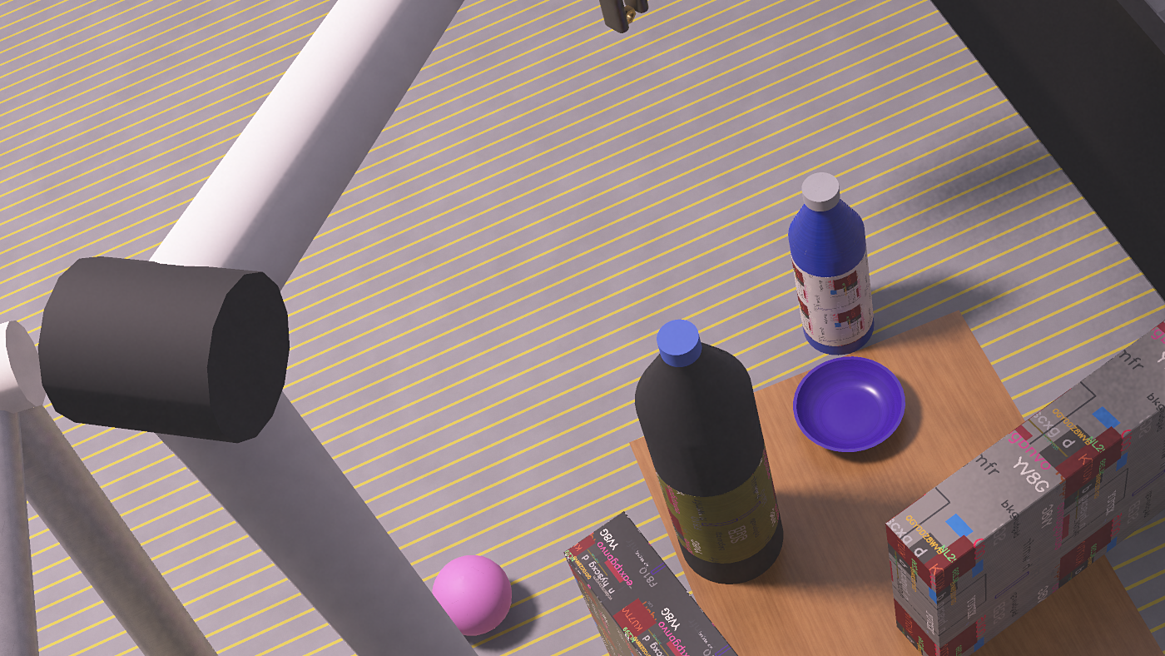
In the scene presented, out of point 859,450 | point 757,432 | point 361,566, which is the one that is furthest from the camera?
point 859,450

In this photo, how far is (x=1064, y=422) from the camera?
127.9cm

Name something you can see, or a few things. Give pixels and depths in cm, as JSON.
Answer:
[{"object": "ball", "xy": [473, 593], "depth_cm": 143.2}, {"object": "bottle", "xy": [710, 456], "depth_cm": 128.5}]

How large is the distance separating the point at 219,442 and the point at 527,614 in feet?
2.430

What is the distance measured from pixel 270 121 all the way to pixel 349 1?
107 millimetres

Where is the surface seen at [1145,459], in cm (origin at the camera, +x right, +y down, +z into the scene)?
(42.4, 9.9, 132.0)

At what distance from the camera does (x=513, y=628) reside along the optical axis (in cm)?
147.7

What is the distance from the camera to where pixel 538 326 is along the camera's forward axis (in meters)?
1.645

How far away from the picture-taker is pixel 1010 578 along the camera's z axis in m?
1.323

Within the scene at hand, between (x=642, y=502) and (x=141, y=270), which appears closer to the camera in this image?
(x=141, y=270)

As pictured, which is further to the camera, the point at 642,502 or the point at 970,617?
the point at 642,502

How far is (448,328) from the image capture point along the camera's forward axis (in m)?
1.664

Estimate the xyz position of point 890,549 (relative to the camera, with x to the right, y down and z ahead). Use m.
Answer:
(0.227, 0.164, 1.292)

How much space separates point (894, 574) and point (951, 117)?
21.51 inches

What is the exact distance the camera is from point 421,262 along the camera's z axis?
1.714m

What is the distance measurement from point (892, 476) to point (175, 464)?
66.0cm

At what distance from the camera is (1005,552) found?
1.281 m

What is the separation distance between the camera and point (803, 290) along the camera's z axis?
4.926 ft
